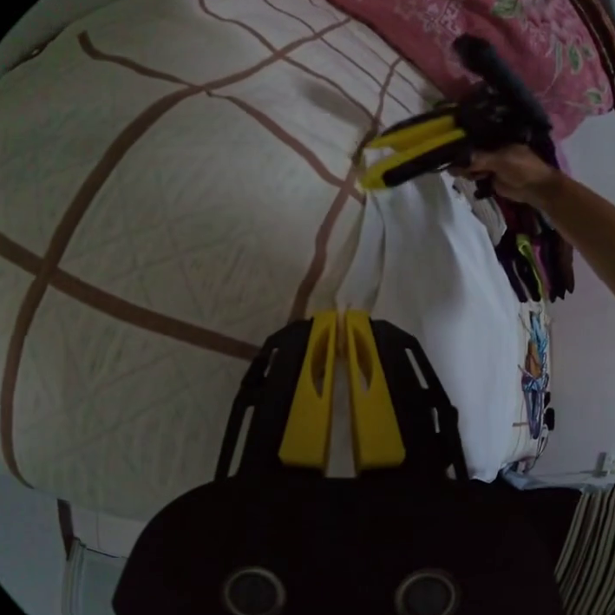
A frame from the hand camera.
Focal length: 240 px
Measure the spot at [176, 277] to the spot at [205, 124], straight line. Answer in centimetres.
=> 13.7 cm.
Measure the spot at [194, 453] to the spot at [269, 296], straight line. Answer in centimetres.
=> 12.9 cm.
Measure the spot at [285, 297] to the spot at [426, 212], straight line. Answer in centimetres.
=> 27.8 cm.
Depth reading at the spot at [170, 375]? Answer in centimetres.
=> 14.7 cm.
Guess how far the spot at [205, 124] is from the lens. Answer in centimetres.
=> 16.8 cm.
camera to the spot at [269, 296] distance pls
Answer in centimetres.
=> 18.9 cm.
